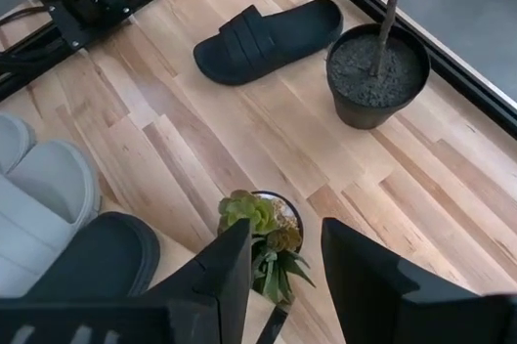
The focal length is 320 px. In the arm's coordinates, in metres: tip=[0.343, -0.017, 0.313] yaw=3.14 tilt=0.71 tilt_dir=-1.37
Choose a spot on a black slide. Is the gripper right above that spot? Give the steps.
Black slide: at (259, 43)
Going straight down, the gripper lands at: (310, 271)
Offset right in the image: about -0.061 m
Offset up in the image: about 0.336 m
Image right, in the arm's axes = (cos(yaw), sin(yaw)) = (cos(3.14), sin(3.14)) = (-1.000, 0.002)
Image up, in the arm's axes = (-sin(yaw), cos(yaw)) = (-0.002, -1.000)
Move = offset right * image right + offset up * image up = -0.061 * (-1.000, 0.002) + 0.336 * (-0.002, -1.000) = (0.060, -0.336) m
Goal = tip + move = (0.343, -0.017) + (0.060, -0.336) = (0.403, -0.353) m
Length of the move = sqrt(0.060^2 + (-0.336)^2) = 0.341 m
Lined up (within 0.02 m)? 0.341 >= 0.02, so no
